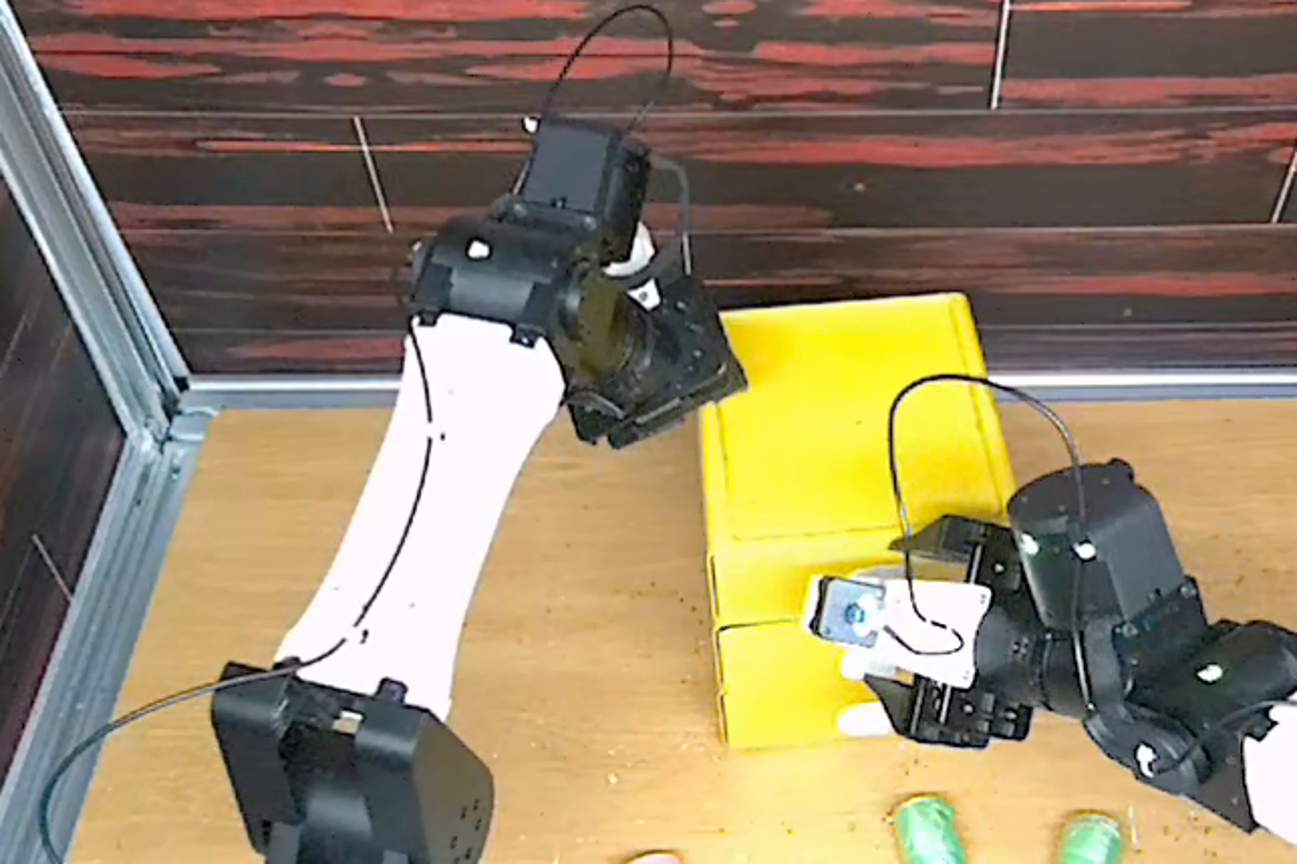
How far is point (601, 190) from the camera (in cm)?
74.9
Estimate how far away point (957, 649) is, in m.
0.73
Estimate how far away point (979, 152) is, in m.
1.05
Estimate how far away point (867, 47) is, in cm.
101.9
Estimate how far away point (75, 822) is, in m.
0.99
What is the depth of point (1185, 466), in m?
1.19
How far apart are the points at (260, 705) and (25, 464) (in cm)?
60.3
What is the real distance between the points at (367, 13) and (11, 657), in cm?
52.0
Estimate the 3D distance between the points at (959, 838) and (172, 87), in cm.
74.6
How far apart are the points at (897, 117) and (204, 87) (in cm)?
48.6
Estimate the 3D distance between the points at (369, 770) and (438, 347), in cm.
19.2
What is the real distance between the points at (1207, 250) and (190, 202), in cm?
77.9
